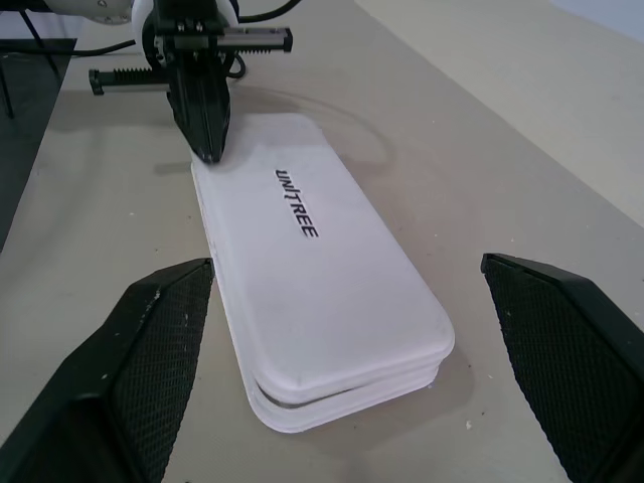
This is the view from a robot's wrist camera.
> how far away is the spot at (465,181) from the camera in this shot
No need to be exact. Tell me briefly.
28 cm or so.
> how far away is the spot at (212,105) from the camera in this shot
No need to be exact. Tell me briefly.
23 cm or so.
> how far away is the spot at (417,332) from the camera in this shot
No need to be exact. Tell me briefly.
16 cm or so.
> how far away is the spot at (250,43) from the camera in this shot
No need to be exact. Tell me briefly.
23 cm or so.
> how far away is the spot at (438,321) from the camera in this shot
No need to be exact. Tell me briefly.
16 cm or so.
